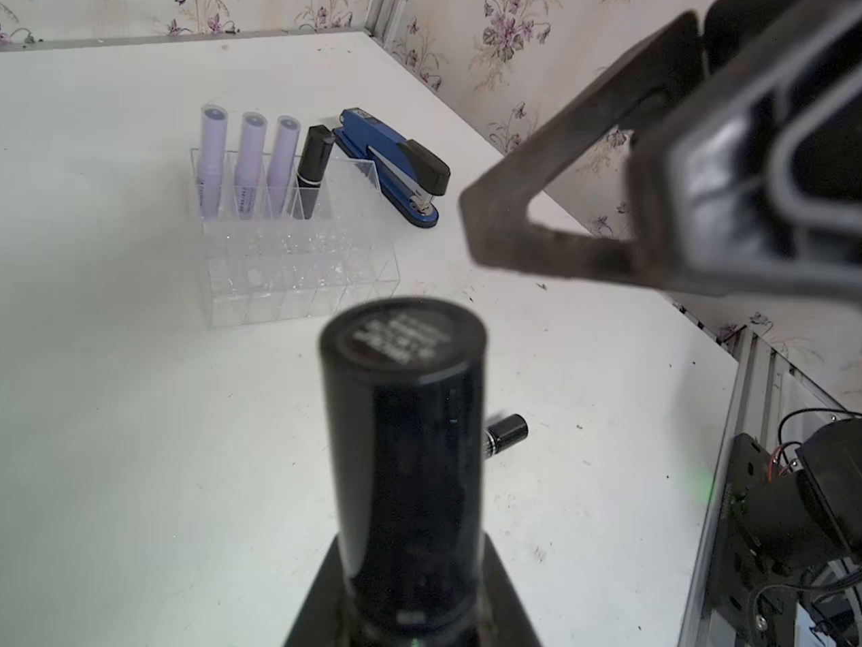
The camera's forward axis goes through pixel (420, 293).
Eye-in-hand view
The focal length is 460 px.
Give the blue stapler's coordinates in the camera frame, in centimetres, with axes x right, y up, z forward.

(-0.3, 11.6, 47.3)

